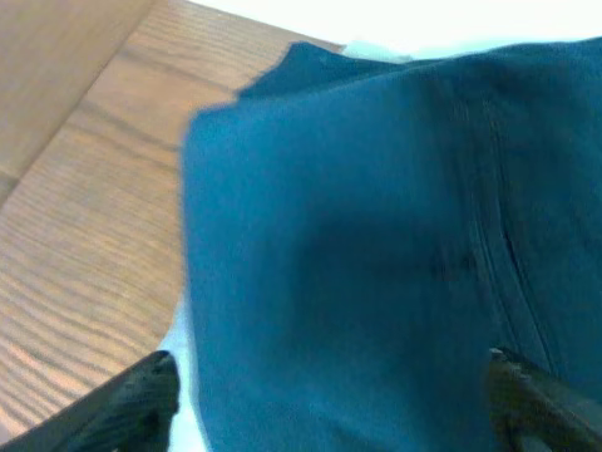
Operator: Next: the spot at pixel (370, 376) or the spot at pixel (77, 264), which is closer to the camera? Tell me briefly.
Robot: The spot at pixel (370, 376), by the look of it.
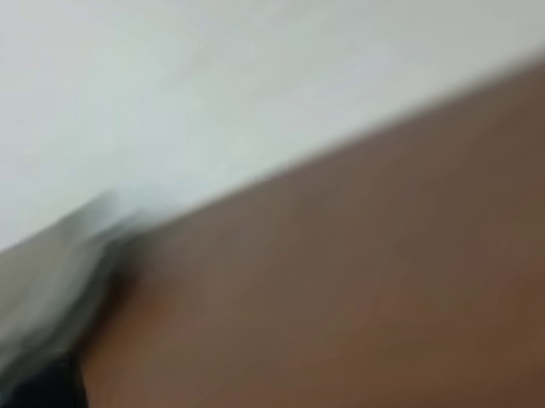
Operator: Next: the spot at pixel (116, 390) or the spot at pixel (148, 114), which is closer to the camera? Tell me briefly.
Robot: The spot at pixel (116, 390), by the look of it.
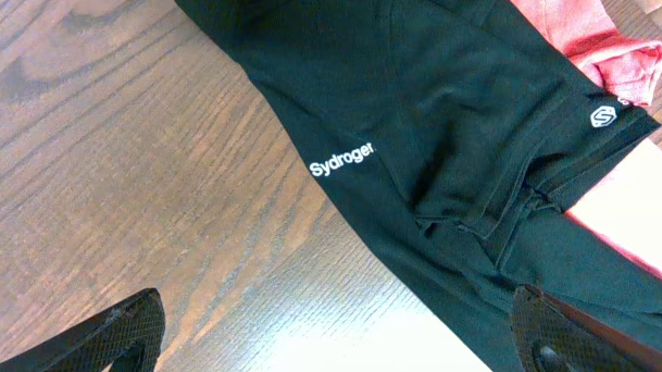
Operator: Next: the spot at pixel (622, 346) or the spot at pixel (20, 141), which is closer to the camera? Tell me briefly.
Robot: The spot at pixel (622, 346), by the look of it.
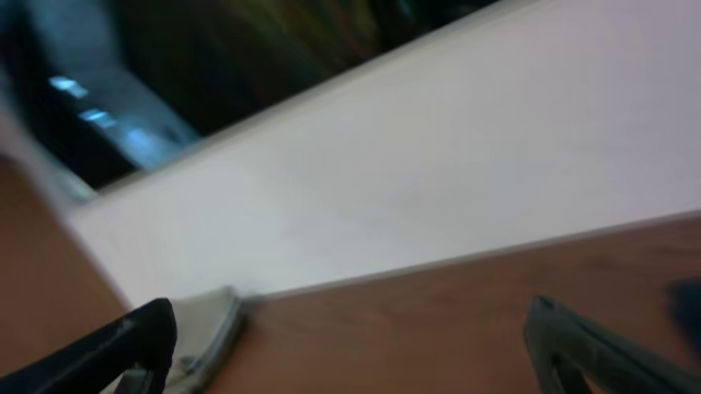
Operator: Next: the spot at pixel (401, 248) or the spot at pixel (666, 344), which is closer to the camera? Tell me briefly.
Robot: The spot at pixel (666, 344), by the look of it.
